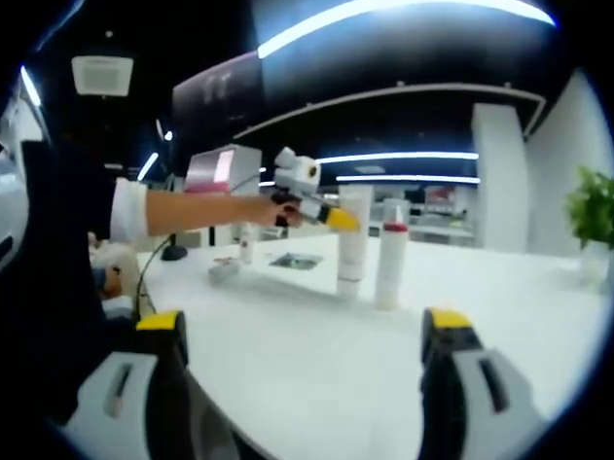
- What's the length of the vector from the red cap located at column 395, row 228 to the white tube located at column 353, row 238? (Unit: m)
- It comes to 0.070 m.
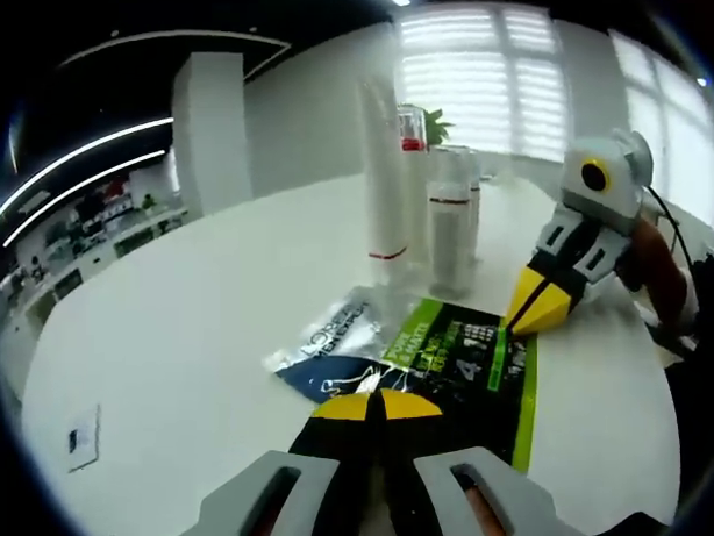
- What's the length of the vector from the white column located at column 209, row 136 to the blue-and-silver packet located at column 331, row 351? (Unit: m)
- It comes to 2.758 m.
